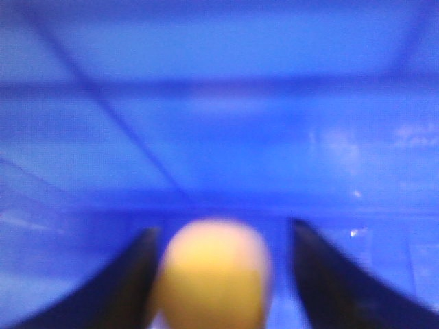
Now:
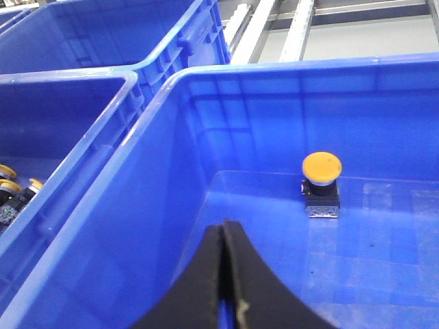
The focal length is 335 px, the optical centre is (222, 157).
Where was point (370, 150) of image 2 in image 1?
[329, 201]
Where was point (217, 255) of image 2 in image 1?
on the gripper
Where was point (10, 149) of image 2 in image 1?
out of view
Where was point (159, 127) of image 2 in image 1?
out of view
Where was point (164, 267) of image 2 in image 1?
out of view
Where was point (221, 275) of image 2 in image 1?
on the gripper
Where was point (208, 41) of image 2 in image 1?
out of view
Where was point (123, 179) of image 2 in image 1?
out of view
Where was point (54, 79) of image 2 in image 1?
out of view
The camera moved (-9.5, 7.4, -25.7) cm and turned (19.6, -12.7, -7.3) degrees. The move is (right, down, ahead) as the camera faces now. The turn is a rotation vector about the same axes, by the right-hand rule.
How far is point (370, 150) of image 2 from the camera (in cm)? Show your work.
Match in image 1: (329, 201)
Lens distortion: small
Without the rotation = (329, 201) rotated by (-19.6, 12.7, 7.3) degrees = (423, 364)
Disparity in y = 364 - 150 = 214 px
Pixels from centre = 364 - 157 = 207 px
Depth = (focal length * move down - pixels from centre * move ahead) / disparity = (335 * 7.4 - 207 * (-25.7)) / 214 = (2479 - (-5319.9)) / 214 = 7798.9 / 214 = 36.4 cm
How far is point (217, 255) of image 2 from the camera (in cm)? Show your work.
Match in image 1: it moves with the camera, so can't triangulate
Depth by eye ≈ 9.1 cm
